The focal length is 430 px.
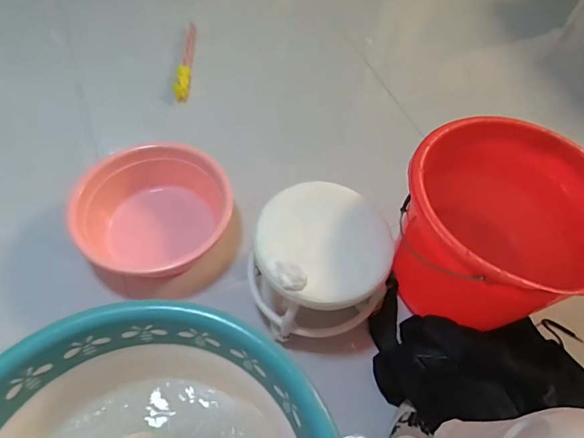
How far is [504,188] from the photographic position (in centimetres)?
83.4

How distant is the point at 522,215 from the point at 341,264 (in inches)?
14.79

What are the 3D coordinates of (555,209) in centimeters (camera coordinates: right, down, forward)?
(46.4, -1.7, 75.6)

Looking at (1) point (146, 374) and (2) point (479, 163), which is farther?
(2) point (479, 163)

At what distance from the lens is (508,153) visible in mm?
815

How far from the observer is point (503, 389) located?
0.70 m

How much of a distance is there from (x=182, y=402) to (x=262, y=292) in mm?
387

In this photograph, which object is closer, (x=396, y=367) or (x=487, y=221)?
(x=396, y=367)

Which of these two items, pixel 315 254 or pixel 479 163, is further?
pixel 479 163

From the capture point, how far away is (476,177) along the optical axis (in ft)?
2.84

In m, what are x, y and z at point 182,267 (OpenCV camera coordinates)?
(-0.211, 0.093, 0.824)

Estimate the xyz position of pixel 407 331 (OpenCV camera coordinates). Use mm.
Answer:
(218, 211, 806)

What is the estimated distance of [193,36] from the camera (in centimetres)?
131.8

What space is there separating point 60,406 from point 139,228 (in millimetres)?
479

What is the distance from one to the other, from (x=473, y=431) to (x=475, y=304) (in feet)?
1.05

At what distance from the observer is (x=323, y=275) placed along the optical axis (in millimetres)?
681

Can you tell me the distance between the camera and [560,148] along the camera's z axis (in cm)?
73.7

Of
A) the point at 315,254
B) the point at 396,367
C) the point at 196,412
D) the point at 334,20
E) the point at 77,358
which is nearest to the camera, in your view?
the point at 77,358

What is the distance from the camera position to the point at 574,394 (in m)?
0.77

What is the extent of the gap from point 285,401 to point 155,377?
17.4 centimetres

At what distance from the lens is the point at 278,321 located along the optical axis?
77.3 centimetres

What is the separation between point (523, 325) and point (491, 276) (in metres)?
0.31

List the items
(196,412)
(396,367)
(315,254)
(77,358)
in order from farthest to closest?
(396,367) > (315,254) > (196,412) > (77,358)
